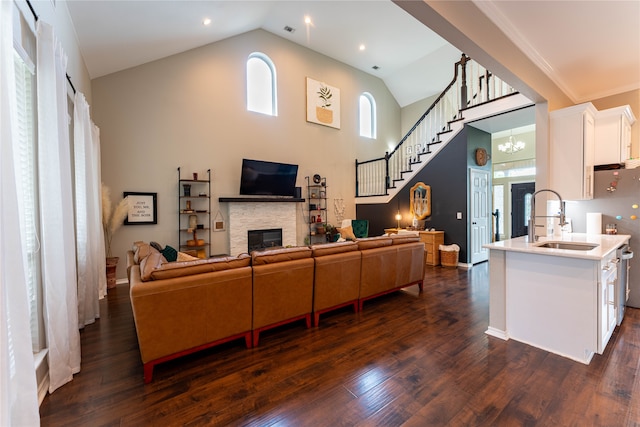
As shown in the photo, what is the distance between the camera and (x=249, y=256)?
269 cm

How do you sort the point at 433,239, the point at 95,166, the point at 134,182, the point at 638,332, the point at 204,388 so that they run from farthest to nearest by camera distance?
the point at 433,239, the point at 134,182, the point at 95,166, the point at 638,332, the point at 204,388

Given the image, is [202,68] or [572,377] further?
[202,68]

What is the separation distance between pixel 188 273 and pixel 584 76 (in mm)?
5240

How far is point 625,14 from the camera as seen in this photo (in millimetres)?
2402

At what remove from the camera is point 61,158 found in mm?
2166

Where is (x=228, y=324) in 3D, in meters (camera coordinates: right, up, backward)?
(-0.83, -1.00, -2.45)

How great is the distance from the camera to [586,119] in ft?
10.5

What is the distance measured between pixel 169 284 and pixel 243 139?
4737mm

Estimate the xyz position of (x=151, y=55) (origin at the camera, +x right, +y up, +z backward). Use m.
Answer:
(-3.09, 2.90, -4.97)

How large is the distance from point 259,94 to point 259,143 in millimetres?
1242

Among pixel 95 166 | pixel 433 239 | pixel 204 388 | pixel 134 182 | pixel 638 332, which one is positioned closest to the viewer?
pixel 204 388

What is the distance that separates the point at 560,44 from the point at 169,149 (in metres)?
6.06

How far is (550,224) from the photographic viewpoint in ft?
11.8

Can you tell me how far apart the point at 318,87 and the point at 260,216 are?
12.9 feet

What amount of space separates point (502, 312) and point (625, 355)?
918 mm

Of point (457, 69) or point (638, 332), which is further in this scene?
point (457, 69)

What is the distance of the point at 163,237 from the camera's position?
5.33 m

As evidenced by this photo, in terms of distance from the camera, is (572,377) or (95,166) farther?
(95,166)

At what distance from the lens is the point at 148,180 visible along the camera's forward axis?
5.18 m

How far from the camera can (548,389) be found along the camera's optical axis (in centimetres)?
193

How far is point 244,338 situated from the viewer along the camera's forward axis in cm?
271

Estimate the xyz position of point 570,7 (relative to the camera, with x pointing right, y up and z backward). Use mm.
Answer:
(2127, 1749, -2303)
